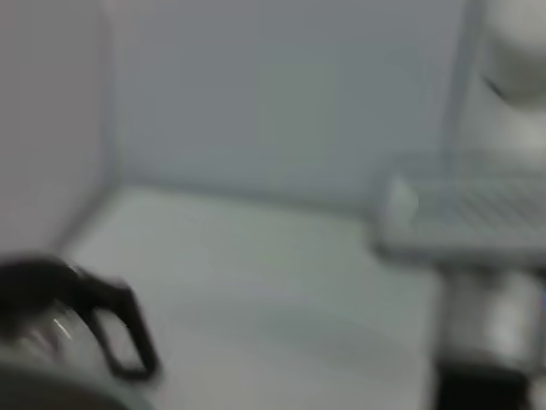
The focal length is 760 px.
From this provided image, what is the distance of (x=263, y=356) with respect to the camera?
62.7 centimetres

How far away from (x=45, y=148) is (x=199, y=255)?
18.0 centimetres

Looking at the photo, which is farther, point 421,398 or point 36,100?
point 36,100

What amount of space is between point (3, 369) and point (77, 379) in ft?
0.123

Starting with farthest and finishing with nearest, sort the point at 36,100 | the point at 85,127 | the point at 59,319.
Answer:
the point at 85,127, the point at 36,100, the point at 59,319

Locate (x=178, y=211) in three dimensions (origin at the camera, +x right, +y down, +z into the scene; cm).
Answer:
(-10.3, 0.7, 83.0)

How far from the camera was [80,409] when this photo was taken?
336 mm

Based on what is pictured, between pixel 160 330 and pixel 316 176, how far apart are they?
268mm

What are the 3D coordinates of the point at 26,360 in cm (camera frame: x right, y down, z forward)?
(-11.2, 7.1, 34.6)

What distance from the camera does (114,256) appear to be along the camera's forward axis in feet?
2.468

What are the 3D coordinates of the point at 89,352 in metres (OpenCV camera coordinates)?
(-0.144, 0.116, 0.596)

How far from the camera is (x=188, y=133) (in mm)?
849

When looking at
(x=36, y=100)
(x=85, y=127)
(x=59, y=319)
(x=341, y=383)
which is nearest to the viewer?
(x=59, y=319)

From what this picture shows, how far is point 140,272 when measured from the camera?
72.7 cm

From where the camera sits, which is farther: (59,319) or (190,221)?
(190,221)

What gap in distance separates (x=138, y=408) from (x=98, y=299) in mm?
222

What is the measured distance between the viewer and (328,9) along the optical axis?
74.8 centimetres

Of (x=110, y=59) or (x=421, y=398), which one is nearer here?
(x=421, y=398)

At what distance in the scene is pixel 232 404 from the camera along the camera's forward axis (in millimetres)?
579

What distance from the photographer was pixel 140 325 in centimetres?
54.9

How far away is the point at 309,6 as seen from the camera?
2.465 ft

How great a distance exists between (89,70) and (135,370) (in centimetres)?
35.7

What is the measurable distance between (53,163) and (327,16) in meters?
0.304
